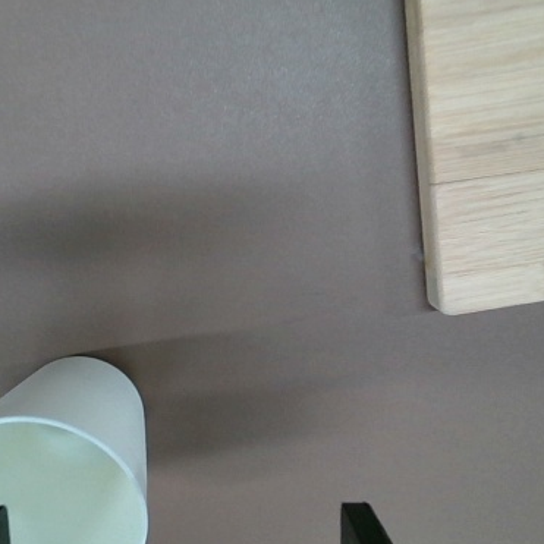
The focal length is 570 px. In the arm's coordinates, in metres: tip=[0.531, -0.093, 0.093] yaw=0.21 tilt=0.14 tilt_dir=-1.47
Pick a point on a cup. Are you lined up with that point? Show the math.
Cup: pixel (56, 450)
Spot straight below the gripper: (188, 382)
Error right in the image ≈ -0.059 m
Error up in the image ≈ -0.028 m
Image right, in the arm's axes = (cos(yaw), sin(yaw)) = (cos(0.21), sin(0.21)) = (0.978, 0.208)
Image up, in the arm's axes = (-sin(yaw), cos(yaw)) = (-0.208, 0.978)
Move = error right * image right + error up * image up = -0.059 * (0.978, 0.208) + (-0.028) * (-0.208, 0.978) = (-0.052, -0.040) m
Goal = tip + move = (0.531, -0.093) + (-0.052, -0.040) = (0.479, -0.133) m
Distance to move = sqrt((-0.052)^2 + (-0.040)^2) = 0.066 m
Lined up (within 0.02 m)? 0.066 >= 0.02, so no
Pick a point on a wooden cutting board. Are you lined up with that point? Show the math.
Wooden cutting board: pixel (522, 226)
Spot straight below the gripper: (188, 382)
Error right in the image ≈ 0.136 m
Error up in the image ≈ 0.071 m
Image right, in the arm's axes = (cos(yaw), sin(yaw)) = (cos(0.21), sin(0.21)) = (0.978, 0.208)
Image up, in the arm's axes = (-sin(yaw), cos(yaw)) = (-0.208, 0.978)
Move = error right * image right + error up * image up = 0.136 * (0.978, 0.208) + 0.071 * (-0.208, 0.978) = (0.118, 0.098) m
Goal = tip + move = (0.531, -0.093) + (0.118, 0.098) = (0.649, 0.005) m
Distance to move = sqrt(0.118^2 + 0.098^2) = 0.153 m
Lined up (within 0.02 m)? 0.153 >= 0.02, so no
